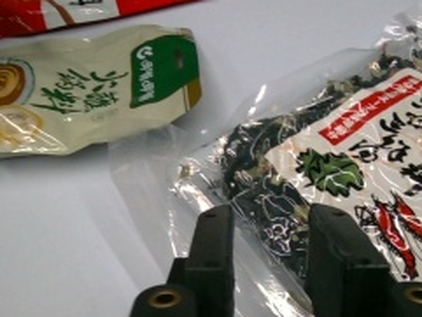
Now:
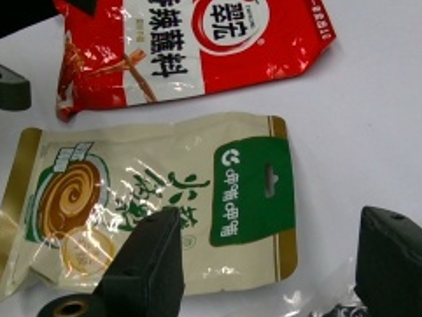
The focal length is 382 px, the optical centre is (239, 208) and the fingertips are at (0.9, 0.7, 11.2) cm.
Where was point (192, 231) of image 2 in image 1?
[115, 106]
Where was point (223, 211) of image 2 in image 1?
[140, 87]
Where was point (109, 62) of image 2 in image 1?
out of view
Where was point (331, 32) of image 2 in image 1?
out of view
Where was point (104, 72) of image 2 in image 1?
[22, 1]
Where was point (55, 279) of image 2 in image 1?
out of view
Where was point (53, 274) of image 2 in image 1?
out of view
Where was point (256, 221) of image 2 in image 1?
[168, 85]
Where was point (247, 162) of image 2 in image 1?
[159, 52]
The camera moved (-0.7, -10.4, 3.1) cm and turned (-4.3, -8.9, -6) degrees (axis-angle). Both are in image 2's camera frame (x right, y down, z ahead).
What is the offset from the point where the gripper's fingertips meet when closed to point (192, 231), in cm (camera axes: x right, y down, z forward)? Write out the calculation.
Same point in image 1: (115, 106)
Lens distortion: small
Corrected for the turn = (115, 106) rotated by (4.3, 8.9, 6) degrees = (188, 69)
Parallax in y = 69 − 231 = -162 px
Pixels from centre = 69 − 208 = -139 px
Depth = (focal length × move down − pixels from centre × move ahead) ÷ parallax = (382 × (-10.4) − (-139) × 3.1) ÷ (-162) = (-3972.8 − (-430.9)) ÷ (-162) = -3541.9 ÷ (-162) = 21.9 cm
Right of the camera = (x − centre x) × depth ÷ focal length = (192 − 239) × 21.9 ÷ 382 = -2.7 cm
Down from the camera = (y − centre y) × depth ÷ focal length = (231 − 208) × 21.9 ÷ 382 = 1.3 cm
From the fingertips = (right, down, depth) − fingertips = (-2.7, 1.3, 21.9) − (0.9, 0.7, 11.2) = (-3.6, 0.6, 10.7) cm
Between the fingers? no
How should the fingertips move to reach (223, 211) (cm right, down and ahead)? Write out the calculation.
Same point in image 1: (140, 87)
Lens distortion: small
Corrected for the turn = (140, 87) rotated by (4.3, 8.9, 6) degrees = (214, 51)
Parallax in y = 51 − 211 = -160 px
Pixels from centre = 51 − 208 = -157 px
Depth = (focal length × move down − pixels from centre × move ahead) ÷ parallax = (382 × (-10.4) − (-157) × 3.1) ÷ (-160) = (-3972.8 − (-486.7)) ÷ (-160) = -3486.1 ÷ (-160) = 21.8 cm
Right of the camera = (x − centre x) × depth ÷ focal length = (223 − 239) × 21.8 ÷ 382 = -0.9 cm
Down from the camera = (y − centre y) × depth ÷ focal length = (211 − 208) × 21.8 ÷ 382 = 0.2 cm
From the fingertips = (right, down, depth) − fingertips = (-0.9, 0.2, 21.8) − (0.9, 0.7, 11.2) = (-1.8, -0.5, 10.6) cm
Between the fingers? no
